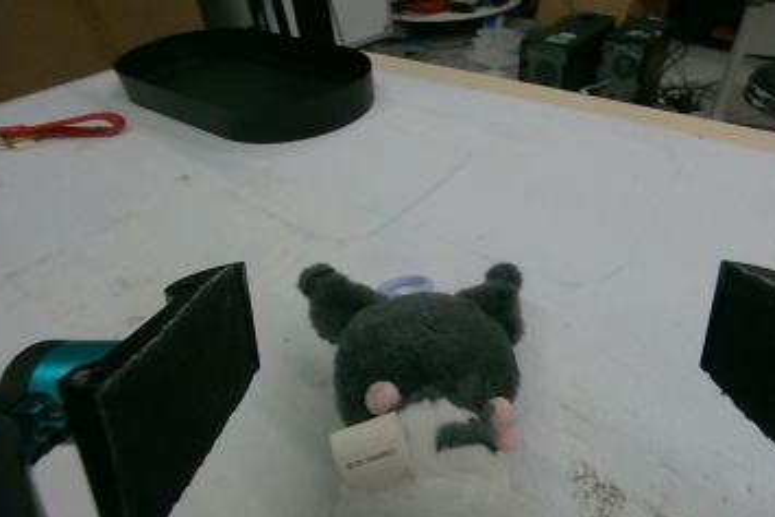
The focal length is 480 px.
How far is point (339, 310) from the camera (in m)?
0.181
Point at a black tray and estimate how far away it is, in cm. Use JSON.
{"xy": [258, 86], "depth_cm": 47.1}
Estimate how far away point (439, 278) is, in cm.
24.4
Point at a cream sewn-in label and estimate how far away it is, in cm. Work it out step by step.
Pixel: (367, 443)
Edges: (339, 466), (407, 444)
Span in pixels = √((407 − 339)² + (466 − 444)²) = 71 px
True span ≈ 1.8 cm
Depth = focal length × true span ÷ span in pixels = 480 × 1.8 ÷ 71 = 12.2 cm
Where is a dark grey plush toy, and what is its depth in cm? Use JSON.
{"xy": [426, 343], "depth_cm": 14.8}
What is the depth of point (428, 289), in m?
0.238
